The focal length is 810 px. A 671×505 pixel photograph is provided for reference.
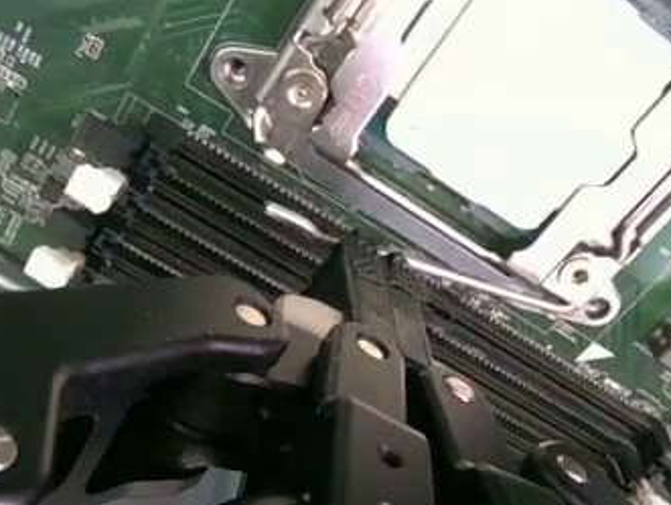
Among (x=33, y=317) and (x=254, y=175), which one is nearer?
(x=33, y=317)

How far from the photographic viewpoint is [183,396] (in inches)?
4.11

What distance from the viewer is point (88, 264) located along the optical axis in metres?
0.164

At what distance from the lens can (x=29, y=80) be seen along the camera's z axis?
159mm

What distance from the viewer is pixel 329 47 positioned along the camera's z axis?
0.497 feet

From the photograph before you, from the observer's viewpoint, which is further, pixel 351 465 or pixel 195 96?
pixel 195 96

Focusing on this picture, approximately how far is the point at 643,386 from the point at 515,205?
0.063 meters

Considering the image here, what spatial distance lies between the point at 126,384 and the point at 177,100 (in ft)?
0.273

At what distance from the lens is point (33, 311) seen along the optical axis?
3.47 inches

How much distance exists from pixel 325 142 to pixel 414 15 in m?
0.028

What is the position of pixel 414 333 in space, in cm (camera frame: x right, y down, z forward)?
(1.3, 1.4, 13.5)

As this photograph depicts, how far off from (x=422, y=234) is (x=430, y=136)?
24 mm

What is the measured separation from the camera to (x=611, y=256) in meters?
0.170

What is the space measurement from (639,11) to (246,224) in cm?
8.4

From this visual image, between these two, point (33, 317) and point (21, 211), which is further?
point (21, 211)

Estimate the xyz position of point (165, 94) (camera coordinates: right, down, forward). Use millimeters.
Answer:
(-33, -31, 160)

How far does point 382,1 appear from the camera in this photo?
0.479 feet

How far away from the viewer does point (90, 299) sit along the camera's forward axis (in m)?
0.095

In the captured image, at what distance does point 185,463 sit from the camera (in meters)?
0.105

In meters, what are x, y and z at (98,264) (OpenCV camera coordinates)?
(-0.049, 0.003, 0.165)

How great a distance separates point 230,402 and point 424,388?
3.1 cm
